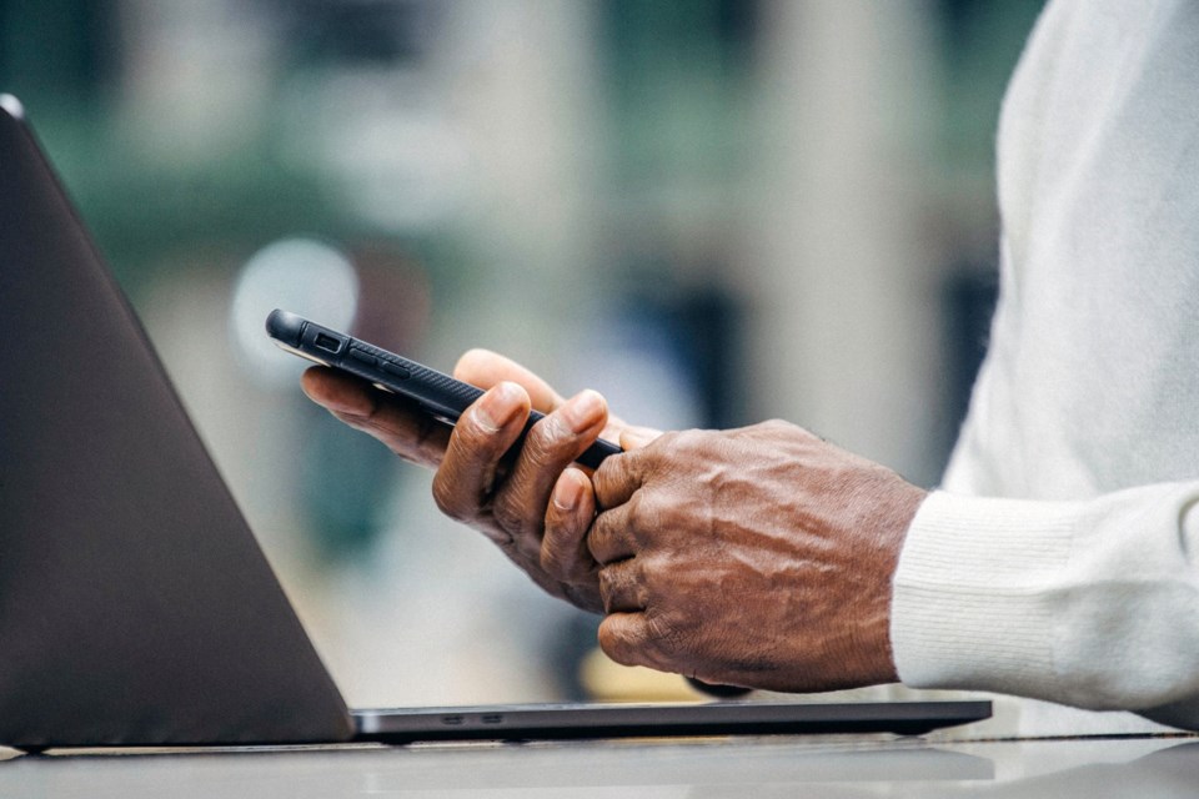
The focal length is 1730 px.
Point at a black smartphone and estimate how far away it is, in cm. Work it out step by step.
Pixel: (394, 373)
Edges: (266, 321), (613, 453)
Apparent span = √((613 - 266)² + (453 - 321)²) = 371 px
Real span ≈ 12.5 cm
Distance = focal length × real span / apparent span = 1730 × 12.5 / 371 = 58.3 cm
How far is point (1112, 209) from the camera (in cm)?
69.6
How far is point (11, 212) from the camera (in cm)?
48.3
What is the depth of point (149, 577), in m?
0.508
